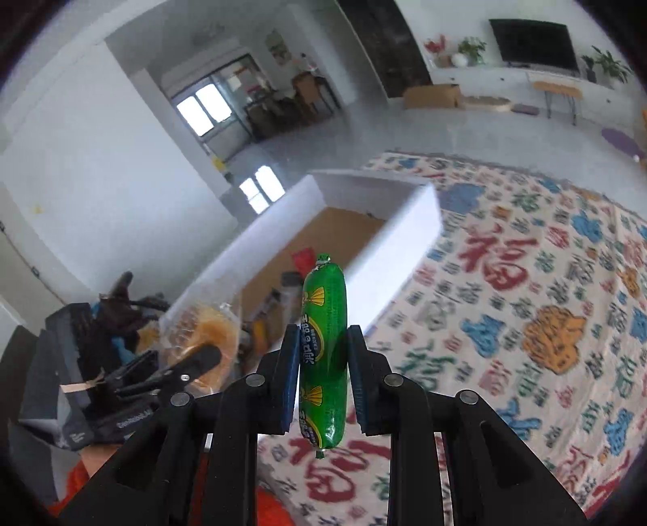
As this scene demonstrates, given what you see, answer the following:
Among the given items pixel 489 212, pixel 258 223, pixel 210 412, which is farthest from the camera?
pixel 258 223

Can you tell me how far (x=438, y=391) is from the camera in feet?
0.767

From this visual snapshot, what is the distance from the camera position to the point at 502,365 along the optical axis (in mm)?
212

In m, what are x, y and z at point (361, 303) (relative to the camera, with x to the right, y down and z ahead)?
(0.050, 0.043, 0.303)

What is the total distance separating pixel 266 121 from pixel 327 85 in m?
1.402

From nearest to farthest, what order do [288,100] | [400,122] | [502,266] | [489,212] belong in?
[502,266] → [489,212] → [400,122] → [288,100]

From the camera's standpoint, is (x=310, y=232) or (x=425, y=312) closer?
(x=425, y=312)

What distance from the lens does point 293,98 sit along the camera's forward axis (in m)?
3.262

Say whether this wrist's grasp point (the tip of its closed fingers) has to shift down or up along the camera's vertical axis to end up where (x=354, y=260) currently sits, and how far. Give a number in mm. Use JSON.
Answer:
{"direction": "up", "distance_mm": 45}

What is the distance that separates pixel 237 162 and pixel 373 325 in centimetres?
456.1

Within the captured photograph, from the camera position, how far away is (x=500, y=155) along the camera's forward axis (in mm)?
1179

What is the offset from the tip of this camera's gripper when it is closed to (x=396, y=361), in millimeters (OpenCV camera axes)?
(93, 79, 155)

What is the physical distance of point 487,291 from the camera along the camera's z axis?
0.277 m

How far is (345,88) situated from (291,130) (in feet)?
3.991

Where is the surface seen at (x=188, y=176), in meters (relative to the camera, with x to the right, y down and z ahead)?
(-1.026, -0.713, 1.659)

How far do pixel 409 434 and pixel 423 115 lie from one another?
2.776 m

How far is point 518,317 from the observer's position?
233 millimetres

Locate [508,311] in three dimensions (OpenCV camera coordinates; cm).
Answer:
(23.6, 5.4, 24.5)

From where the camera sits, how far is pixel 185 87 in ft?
10.750

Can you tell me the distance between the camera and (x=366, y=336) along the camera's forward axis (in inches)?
12.93

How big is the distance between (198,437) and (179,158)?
2033mm

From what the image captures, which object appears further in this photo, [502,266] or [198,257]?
[198,257]

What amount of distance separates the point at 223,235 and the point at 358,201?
1799 millimetres

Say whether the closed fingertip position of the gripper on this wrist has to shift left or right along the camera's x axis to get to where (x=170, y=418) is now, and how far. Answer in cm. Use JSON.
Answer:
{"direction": "left", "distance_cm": 4.9}

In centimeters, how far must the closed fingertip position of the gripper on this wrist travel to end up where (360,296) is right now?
17.5

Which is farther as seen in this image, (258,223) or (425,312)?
(258,223)

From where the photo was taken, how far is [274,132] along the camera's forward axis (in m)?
4.168
